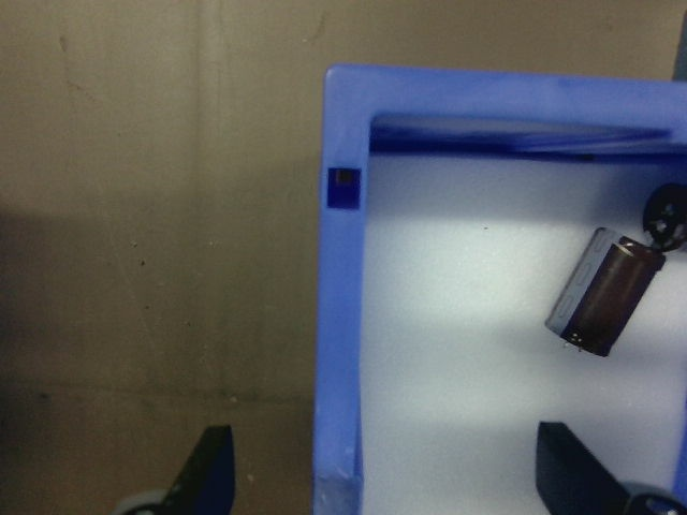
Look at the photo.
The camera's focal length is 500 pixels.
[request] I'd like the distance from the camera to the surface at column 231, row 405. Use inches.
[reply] 11.0 inches
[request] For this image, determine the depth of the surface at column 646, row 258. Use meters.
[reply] 0.238 meters
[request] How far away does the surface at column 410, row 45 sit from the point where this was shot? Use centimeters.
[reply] 24.2 centimeters
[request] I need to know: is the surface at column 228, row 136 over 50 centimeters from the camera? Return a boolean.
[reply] false
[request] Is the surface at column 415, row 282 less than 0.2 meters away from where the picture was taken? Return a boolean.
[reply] false
